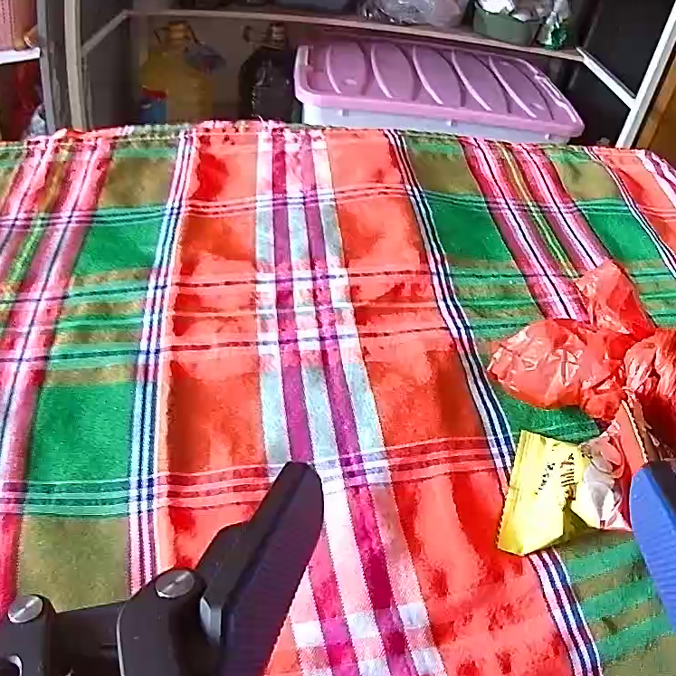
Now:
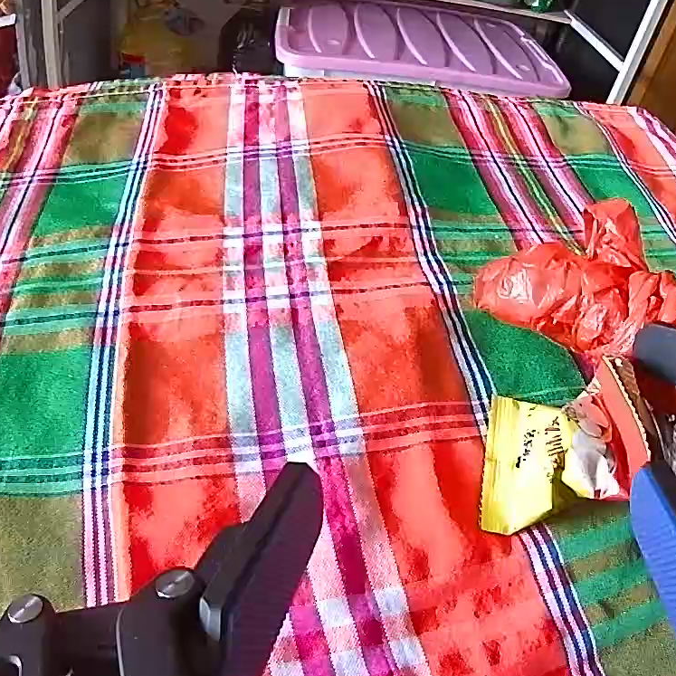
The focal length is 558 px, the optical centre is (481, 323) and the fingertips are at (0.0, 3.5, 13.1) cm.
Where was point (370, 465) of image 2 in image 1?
[395, 494]
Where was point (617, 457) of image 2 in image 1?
[623, 491]
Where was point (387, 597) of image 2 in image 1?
[410, 612]
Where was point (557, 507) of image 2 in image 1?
[568, 534]
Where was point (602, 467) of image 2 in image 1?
[608, 500]
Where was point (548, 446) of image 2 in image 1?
[562, 478]
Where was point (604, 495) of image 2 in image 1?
[609, 526]
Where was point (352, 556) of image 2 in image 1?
[378, 575]
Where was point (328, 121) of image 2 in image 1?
[351, 171]
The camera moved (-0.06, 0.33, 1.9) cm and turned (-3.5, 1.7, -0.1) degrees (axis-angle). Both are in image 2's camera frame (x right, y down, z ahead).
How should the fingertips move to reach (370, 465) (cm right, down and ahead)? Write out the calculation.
Match in image 1: (395, 494)
Lens distortion: small
Corrected for the turn = (395, 494) rotated by (3.5, -1.7, 0.1) degrees = (379, 458)
Shift in x = 379 - 370 = 9 px, too small to triangulate
Estimated depth ~ 16.9 cm
Right of the camera ~ -3.5 cm
Down from the camera ~ 4.5 cm
From the fingertips = (right, down, depth) - fingertips = (-3.5, 4.5, 16.9) - (0.0, 3.5, 13.1) = (-3.5, 1.0, 3.8) cm
Would the fingertips close on that exact spot? no
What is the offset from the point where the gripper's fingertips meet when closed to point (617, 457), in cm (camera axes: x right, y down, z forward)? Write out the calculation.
Match in image 1: (623, 491)
Lens distortion: too large to triangulate
Estimated depth ~ 16.6 cm
Right of the camera ~ 4.2 cm
Down from the camera ~ 4.2 cm
From the fingertips = (right, down, depth) - fingertips = (4.2, 4.2, 16.6) - (0.0, 3.5, 13.1) = (4.2, 0.7, 3.5) cm
Would the fingertips close on that exact spot? no
